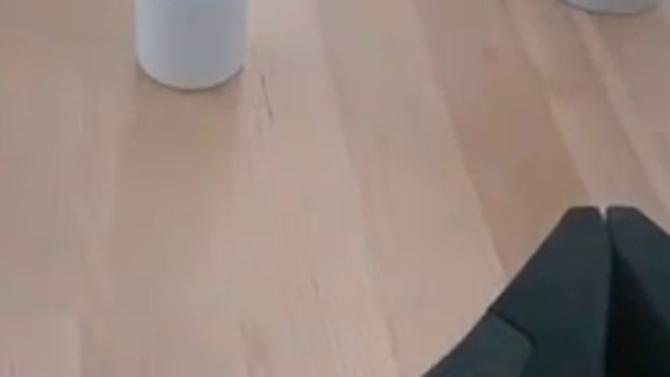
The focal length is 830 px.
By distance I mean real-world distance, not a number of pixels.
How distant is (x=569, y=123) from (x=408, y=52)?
0.079 meters

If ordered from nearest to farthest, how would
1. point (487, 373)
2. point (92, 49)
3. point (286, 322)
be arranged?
1. point (487, 373)
2. point (286, 322)
3. point (92, 49)

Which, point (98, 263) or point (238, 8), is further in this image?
point (238, 8)

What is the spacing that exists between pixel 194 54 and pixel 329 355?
12.5 cm

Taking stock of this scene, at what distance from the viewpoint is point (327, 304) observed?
289 mm

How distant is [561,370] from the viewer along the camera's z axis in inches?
2.49

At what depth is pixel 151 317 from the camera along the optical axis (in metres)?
0.279

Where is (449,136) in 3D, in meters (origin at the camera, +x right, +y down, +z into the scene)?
(0.048, -0.022, 0.341)

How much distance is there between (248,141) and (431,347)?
0.350ft

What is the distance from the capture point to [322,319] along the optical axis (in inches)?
11.22

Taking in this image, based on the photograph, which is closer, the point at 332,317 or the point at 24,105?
the point at 332,317

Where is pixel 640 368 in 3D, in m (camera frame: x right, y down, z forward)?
(0.030, 0.018, 0.078)

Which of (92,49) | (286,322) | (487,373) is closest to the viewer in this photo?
(487,373)

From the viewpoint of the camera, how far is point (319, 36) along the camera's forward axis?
367 millimetres

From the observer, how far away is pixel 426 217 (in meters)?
0.315

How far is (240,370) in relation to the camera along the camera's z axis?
27.2 cm

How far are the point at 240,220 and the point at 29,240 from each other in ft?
0.213

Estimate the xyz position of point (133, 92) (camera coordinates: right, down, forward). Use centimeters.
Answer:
(-7.4, -3.7, 33.5)

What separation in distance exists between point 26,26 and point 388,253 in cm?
16.8

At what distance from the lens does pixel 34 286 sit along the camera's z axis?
0.927ft

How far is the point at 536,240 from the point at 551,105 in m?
0.076

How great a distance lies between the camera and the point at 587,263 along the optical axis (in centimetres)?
8.3
